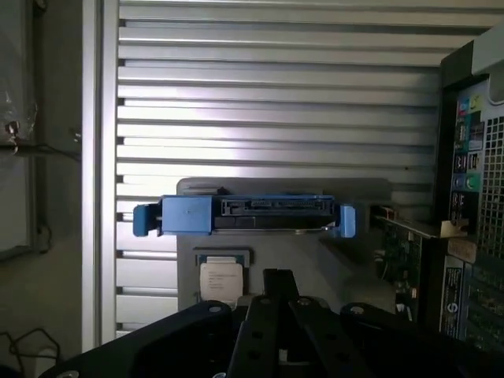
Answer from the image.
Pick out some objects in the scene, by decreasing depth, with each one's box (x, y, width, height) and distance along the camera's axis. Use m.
green circuit board: [382, 223, 41, 99]; 0.255 m
blue hard drive caddy: [133, 195, 223, 43]; 0.161 m

